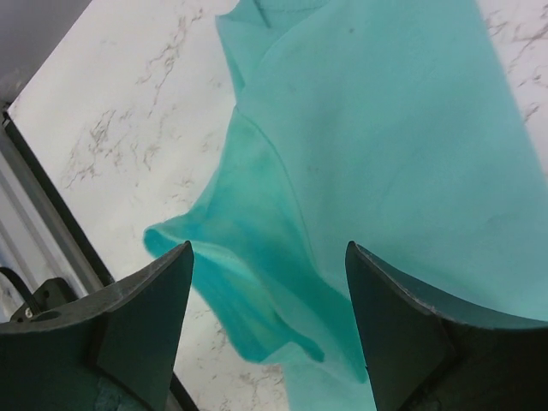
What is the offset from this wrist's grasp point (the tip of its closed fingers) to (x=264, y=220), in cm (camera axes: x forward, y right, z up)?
(7.5, -0.4, 1.1)

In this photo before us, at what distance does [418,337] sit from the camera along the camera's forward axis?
77mm

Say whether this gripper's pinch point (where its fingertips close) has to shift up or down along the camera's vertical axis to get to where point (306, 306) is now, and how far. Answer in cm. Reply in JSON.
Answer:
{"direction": "down", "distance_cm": 4.2}

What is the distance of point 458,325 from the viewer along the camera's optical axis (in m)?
0.06

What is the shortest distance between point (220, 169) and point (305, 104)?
2.87 inches

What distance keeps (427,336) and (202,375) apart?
0.720 feet

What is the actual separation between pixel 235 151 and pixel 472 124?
0.482ft

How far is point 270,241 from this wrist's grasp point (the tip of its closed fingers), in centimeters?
7.3

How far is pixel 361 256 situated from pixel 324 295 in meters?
0.09

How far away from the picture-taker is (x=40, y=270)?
11.70 inches

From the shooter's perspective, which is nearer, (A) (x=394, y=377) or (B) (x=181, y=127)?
(A) (x=394, y=377)

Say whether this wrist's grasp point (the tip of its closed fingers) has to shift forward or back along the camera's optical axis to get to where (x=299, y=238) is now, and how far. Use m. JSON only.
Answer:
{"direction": "forward", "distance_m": 0.066}

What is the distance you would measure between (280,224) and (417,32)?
0.15m

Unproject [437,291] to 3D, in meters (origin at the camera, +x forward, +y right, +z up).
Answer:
(0.093, 0.046, -0.024)

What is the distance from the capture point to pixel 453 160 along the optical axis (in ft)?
0.65

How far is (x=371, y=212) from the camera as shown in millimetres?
209

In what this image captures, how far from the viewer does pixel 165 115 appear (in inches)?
10.20

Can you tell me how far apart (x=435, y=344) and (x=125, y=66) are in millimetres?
292

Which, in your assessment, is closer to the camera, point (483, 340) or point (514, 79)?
point (483, 340)

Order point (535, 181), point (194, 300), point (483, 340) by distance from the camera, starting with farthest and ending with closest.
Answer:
point (194, 300) → point (535, 181) → point (483, 340)

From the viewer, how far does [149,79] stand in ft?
0.87

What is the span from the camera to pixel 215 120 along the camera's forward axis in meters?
0.25

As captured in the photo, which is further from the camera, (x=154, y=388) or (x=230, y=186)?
(x=230, y=186)

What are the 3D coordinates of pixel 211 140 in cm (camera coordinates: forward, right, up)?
(24.7, -4.5, 4.8)

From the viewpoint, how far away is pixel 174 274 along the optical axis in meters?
0.12

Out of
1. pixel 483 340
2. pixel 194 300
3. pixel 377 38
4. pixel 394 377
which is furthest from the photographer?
pixel 194 300

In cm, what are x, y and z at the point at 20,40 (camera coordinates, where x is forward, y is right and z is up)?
(31.5, -23.9, 15.7)
